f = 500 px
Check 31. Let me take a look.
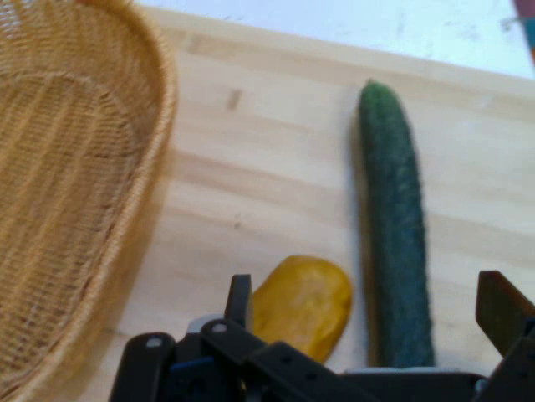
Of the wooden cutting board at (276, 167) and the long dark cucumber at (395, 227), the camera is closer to the long dark cucumber.
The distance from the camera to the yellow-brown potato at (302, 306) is twenty-eight centimetres.
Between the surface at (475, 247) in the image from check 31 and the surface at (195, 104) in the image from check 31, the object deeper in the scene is the surface at (195, 104) in the image from check 31.
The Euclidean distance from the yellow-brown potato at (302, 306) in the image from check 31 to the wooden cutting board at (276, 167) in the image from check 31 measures fourteen centimetres.
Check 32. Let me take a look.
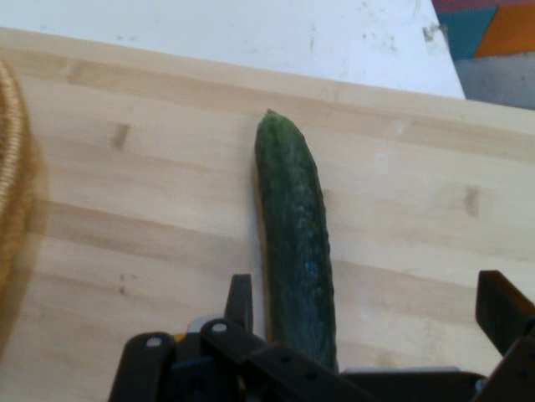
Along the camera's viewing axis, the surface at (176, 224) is thirty-four centimetres out.
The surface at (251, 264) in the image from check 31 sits thirty-seven centimetres from the camera.
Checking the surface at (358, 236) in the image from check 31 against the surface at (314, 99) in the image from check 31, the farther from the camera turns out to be the surface at (314, 99) in the image from check 31.
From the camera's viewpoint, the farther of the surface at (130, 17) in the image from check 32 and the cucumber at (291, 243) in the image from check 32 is the surface at (130, 17) in the image from check 32.
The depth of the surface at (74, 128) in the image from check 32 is thirty-eight centimetres.
